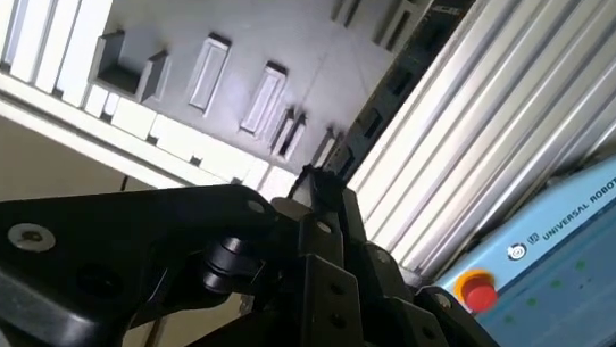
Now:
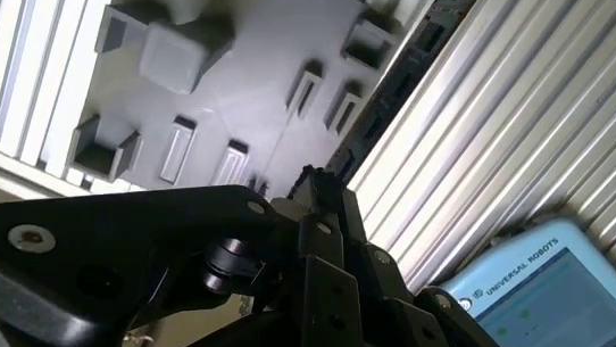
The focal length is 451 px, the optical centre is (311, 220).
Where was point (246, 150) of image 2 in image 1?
[285, 73]
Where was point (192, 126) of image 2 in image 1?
[227, 44]
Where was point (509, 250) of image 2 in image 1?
[569, 189]
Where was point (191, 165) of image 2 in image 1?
[225, 90]
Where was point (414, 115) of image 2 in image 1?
[470, 35]
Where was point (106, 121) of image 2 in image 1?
[131, 38]
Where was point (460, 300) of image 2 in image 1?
[514, 246]
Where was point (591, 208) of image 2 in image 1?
out of view
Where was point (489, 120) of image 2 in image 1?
[551, 41]
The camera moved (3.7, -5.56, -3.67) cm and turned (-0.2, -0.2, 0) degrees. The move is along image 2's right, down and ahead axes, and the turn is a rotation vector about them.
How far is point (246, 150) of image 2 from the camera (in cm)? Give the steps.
In image 1: (285, 73)
Lens distortion: small
With the camera's turn undone = (285, 73) rotated by (0.2, 0.2, 0) degrees = (287, 71)
Disparity in y = 71 - 150 = -79 px
Pixels from centre = 71 - 220 = -149 px
Depth = (focal length * move down - pixels from centre * move ahead) / disparity = (451 * (-5.56) - (-149) * (-3.67)) / (-79) = (-2507.56 - 546.83) / (-79) = -3054.39 / (-79) = 38.7 cm
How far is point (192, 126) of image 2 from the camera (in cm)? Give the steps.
In image 1: (227, 44)
Lens distortion: small
With the camera's turn undone = (227, 44) rotated by (0.2, 0.2, 0) degrees = (229, 42)
Disparity in y = 42 - 126 = -84 px
Pixels from centre = 42 - 220 = -178 px
Depth = (focal length * move down - pixels from centre * move ahead) / disparity = (451 * (-5.56) - (-178) * (-3.67)) / (-84) = (-2507.56 - 653.26) / (-84) = -3160.82 / (-84) = 37.6 cm
